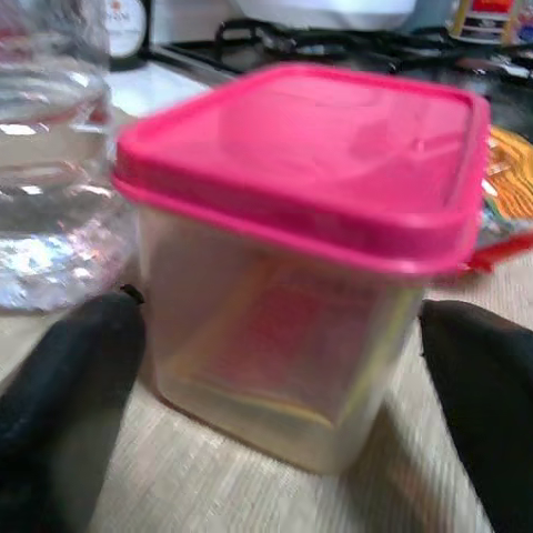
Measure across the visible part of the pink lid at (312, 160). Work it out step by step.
Real size: about 6.6 cm
Opposite edges: (131, 128), (481, 191)
Apparent size = sqrt((481 - 131)^2 + (191 - 128)^2) = 356 px
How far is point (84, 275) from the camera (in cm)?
14.1
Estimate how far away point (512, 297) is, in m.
0.159
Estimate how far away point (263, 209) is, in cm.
7.2
